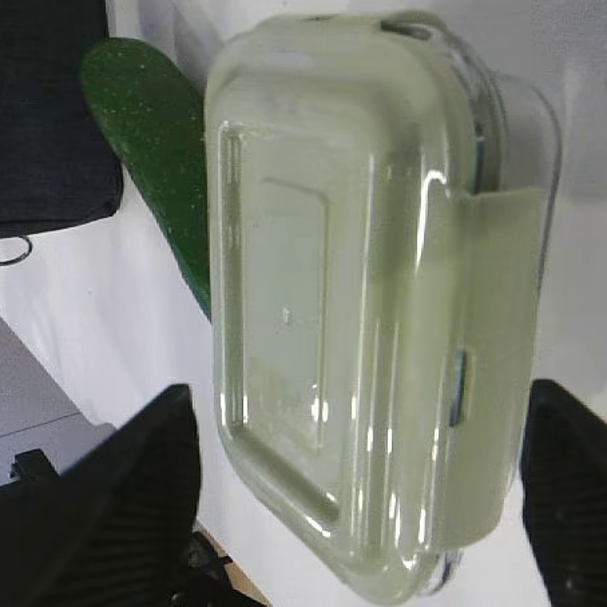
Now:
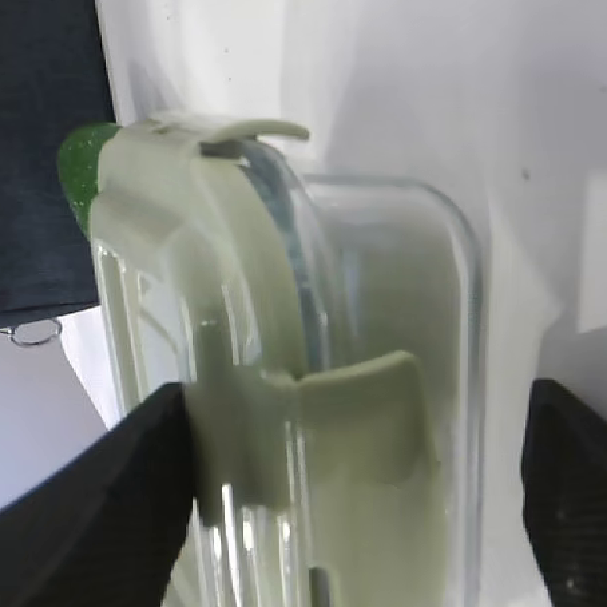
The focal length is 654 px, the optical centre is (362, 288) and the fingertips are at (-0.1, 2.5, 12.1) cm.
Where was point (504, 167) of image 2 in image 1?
[591, 77]
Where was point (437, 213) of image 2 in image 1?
[535, 106]
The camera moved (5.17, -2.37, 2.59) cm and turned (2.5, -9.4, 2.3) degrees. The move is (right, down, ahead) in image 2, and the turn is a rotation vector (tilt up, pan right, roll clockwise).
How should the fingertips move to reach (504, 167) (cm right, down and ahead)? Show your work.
In image 1: (591, 77)
Lens distortion: small
With the camera's turn undone = (591, 77) rotated by (-2.5, 9.4, -2.3) degrees = (707, 82)
Parallax in x = 707 − 504 = 203 px
Pixels from centre = 707 − 362 = 345 px
Depth = (focal length × move right − pixels from centre × move ahead) / parallax = (654 × 5.17 − 345 × 2.59) / 203 = (3381.18 − 893.55) / 203 = 2487.63 / 203 = 12.3 cm
Right of the camera = (x − centre x) × depth / focal length = (504 − 362) × 12.3 / 654 = 2.7 cm
Down from the camera = (y − centre y) × depth / focal length = (167 − 288) × 12.3 / 654 = -2.3 cm
From the fingertips = (right, down, depth) − fingertips = (2.7, -2.3, 12.3) − (-0.1, 2.5, 12.1) = (2.8, -4.8, 0.2) cm
Between the fingers? no
